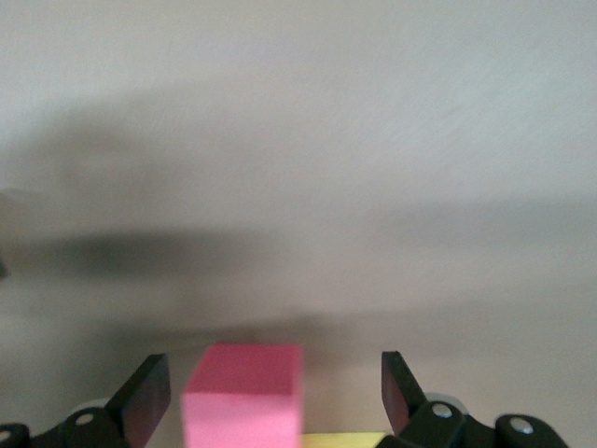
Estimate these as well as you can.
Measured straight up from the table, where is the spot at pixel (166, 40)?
0.0 centimeters

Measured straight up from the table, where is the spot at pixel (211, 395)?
6.1 centimeters

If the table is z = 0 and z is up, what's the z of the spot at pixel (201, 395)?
6.1 centimeters

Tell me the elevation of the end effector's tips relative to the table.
8.0 centimeters

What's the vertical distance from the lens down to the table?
23.5 centimeters

